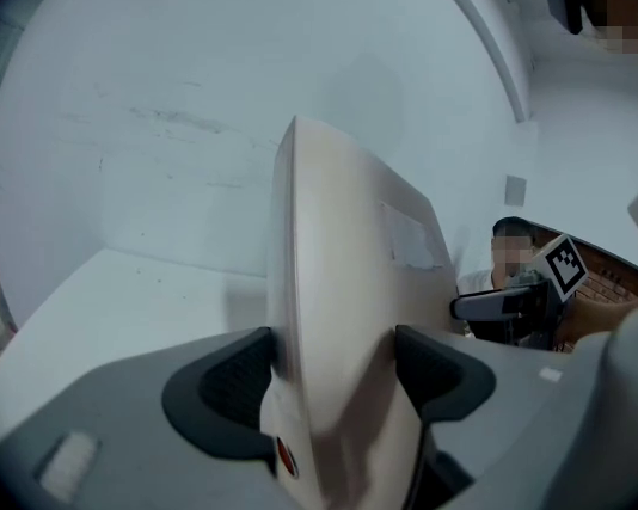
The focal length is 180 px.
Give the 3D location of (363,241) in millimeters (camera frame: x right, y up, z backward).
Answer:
(26, 7, -100)

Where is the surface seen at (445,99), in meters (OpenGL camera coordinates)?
(0.432, 0.544, -0.410)

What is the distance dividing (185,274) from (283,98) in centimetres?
40.7

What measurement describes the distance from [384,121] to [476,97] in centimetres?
63.0

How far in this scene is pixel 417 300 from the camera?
0.374 feet

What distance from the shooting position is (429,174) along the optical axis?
51.4 centimetres

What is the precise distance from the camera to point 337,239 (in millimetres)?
93

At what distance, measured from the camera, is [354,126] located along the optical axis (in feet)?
1.19

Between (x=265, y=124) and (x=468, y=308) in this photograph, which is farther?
(x=265, y=124)

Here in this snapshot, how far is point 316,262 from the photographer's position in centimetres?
8.4

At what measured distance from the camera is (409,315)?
107 mm

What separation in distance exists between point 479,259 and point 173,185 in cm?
164.0

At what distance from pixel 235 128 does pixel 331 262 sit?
1.177 ft

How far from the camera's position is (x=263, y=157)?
13.01 inches

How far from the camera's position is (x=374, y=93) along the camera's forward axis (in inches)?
13.37

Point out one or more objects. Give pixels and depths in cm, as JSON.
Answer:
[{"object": "box", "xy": [327, 286], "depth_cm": 8.3}]

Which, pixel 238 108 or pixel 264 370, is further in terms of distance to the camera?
pixel 238 108

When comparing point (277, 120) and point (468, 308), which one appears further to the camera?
point (277, 120)
